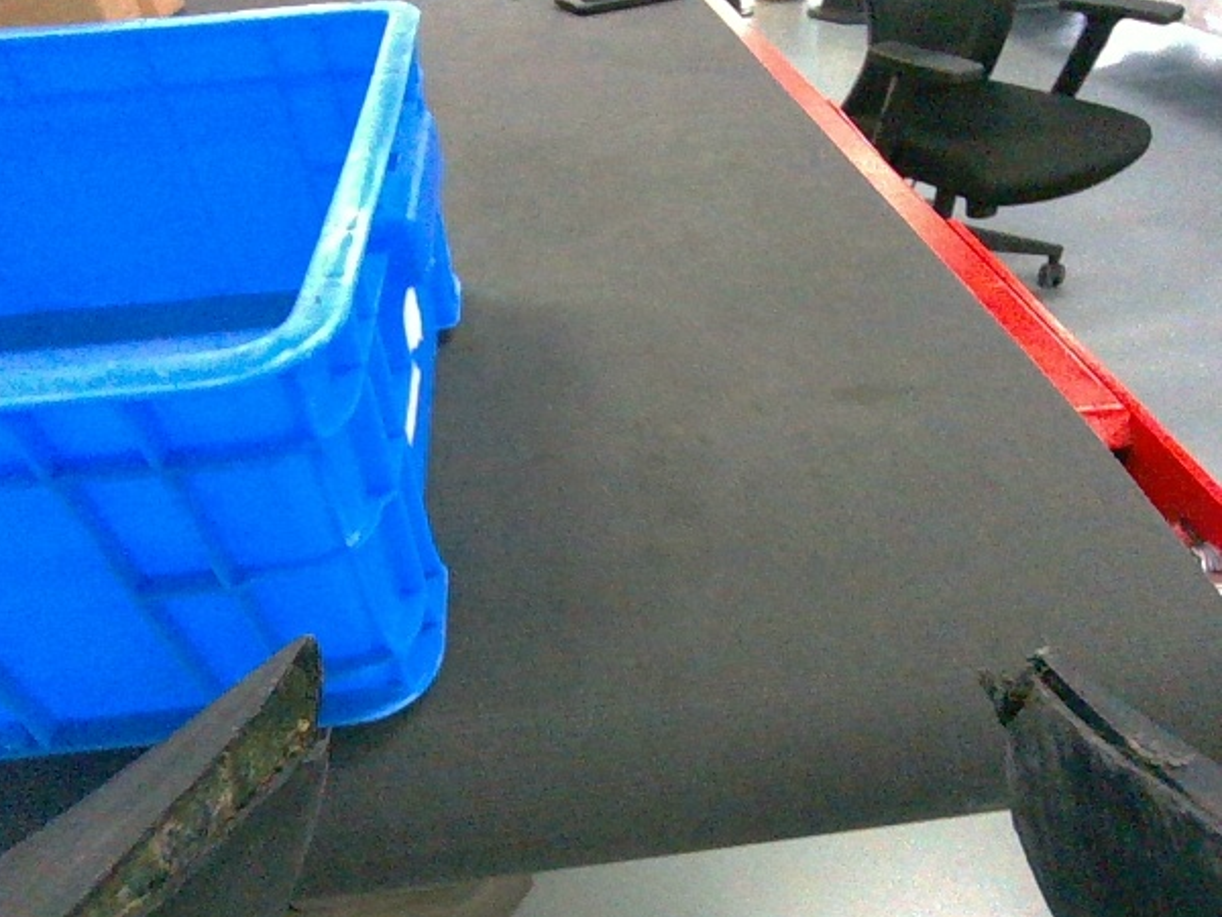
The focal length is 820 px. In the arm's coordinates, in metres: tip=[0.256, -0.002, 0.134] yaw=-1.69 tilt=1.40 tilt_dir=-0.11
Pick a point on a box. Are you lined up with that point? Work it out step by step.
Box: pixel (163, 441)
Spot straight below the gripper: below the image
Error right in the image ≈ -0.118 m
Error up in the image ≈ 0.096 m
Image right, in the arm's axes = (cos(yaw), sin(yaw)) = (cos(-1.69), sin(-1.69)) = (-0.119, -0.993)
Image up, in the arm's axes = (-sin(yaw), cos(yaw)) = (0.993, -0.119)
Move = error right × image right + error up × image up = -0.118 × (-0.119, -0.993) + 0.096 × (0.993, -0.119) = (0.109, 0.106) m
New position = tip + move = (0.256, -0.002) + (0.109, 0.106) = (0.365, 0.104) m
Length of the move = √(0.109² + 0.106²) = 0.152 m
Lined up (within 0.02 m)? 0.152 ≥ 0.02, so no
